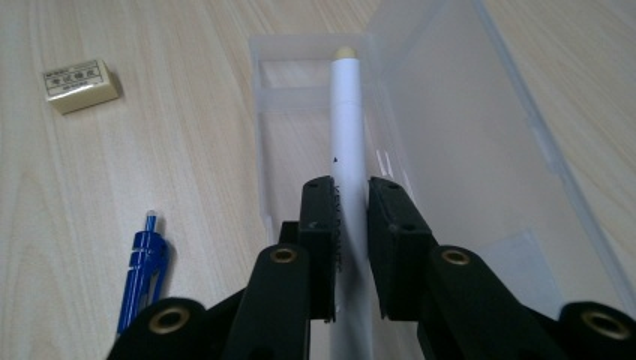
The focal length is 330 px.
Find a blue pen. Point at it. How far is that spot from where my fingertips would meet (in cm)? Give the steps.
Where the fingertips would meet: pixel (343, 198), depth ≈ 11.2 cm
Blue pen: pixel (141, 270), depth ≈ 14.4 cm
Ahead = object depth − fingertip depth = 14.4 − 11.2 = 3.2 cm
Right of the fingertips ≈ -8.7 cm
Down from the fingertips ≈ 3.4 cm
Straight-line distance = √(ahead² + right² + down²) = √(3.2² + (-8.7)² + 3.4²) = 9.9 cm
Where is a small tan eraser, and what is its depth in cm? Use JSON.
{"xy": [80, 84], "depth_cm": 17.8}
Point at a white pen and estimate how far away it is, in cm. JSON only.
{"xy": [345, 128], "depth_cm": 9.4}
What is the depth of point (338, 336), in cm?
7.9
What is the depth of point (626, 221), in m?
0.19
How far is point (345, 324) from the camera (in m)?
0.08
